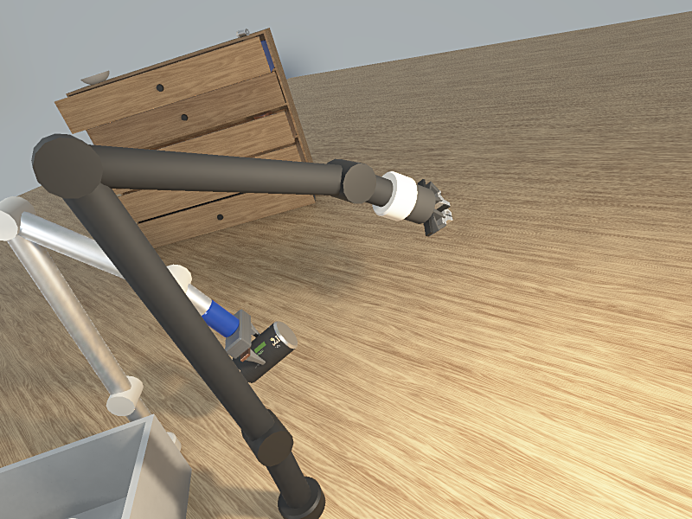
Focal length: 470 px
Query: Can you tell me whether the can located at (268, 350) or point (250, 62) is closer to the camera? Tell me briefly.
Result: That would be the can located at (268, 350).
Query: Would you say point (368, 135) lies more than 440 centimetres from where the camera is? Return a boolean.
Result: false
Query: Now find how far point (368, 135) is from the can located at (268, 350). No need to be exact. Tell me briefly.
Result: Just about 213 centimetres.
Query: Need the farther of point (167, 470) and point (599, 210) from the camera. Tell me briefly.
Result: Point (599, 210) is deeper.
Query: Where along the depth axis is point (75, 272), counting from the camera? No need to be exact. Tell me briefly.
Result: It's roughly 218 centimetres from the lens.
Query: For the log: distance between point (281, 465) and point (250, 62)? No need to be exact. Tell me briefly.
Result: Roughly 149 centimetres.
